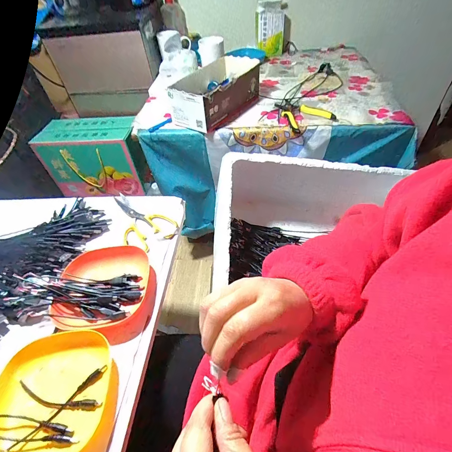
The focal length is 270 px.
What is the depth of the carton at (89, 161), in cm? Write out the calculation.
Opposite edges: (36, 156), (144, 156)
Actual size across the view ~ 39.4 cm
Apparent size = 144 - 36 = 108 px
Depth = focal length * actual size / apparent size = 270 * 39.4 / 108 = 98.5 cm
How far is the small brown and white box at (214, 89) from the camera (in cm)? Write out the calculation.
Opposite edges: (172, 117), (259, 72)
Actual size across the view ~ 27.0 cm
Apparent size = sqrt((259 - 172)**2 + (117 - 72)**2) = 98 px
Depth = focal length * actual size / apparent size = 270 * 27.0 / 98 = 74.4 cm
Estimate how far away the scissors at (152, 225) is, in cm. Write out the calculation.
Opposite edges: (113, 197), (180, 229)
Actual size across the view ~ 14.1 cm
Apparent size = sqrt((180 - 113)**2 + (229 - 197)**2) = 74 px
Depth = focal length * actual size / apparent size = 270 * 14.1 / 74 = 51.4 cm
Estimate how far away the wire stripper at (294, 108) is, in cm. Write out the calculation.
Opposite edges: (274, 103), (336, 121)
Actual size across the view ~ 17.2 cm
Apparent size = sqrt((336 - 274)**2 + (121 - 103)**2) = 65 px
Depth = focal length * actual size / apparent size = 270 * 17.2 / 65 = 71.4 cm
